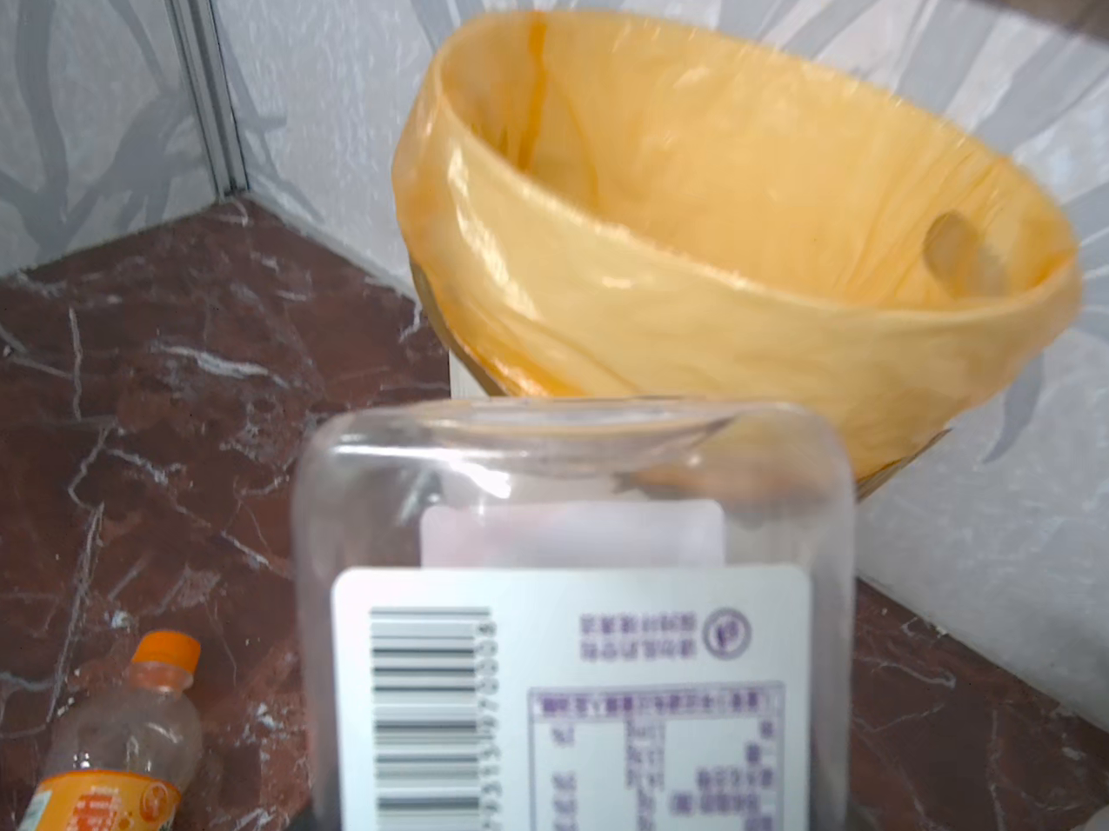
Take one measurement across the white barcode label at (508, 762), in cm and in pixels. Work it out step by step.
Real size ≈ 5.2 cm
Opposite edges: (340, 762), (807, 762)
Apparent size = 807 - 340 = 467 px
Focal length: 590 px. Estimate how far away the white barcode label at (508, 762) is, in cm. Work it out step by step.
Distance from the camera = focal length · real size / apparent size = 590 · 5.2 / 467 = 6.6 cm
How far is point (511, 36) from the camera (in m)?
0.285
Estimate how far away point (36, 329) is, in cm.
50.5
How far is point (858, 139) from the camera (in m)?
0.330
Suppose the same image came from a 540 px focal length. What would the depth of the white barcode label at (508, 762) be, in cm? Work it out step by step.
Distance from the camera = focal length · real size / apparent size = 540 · 5.2 / 467 = 6.0 cm
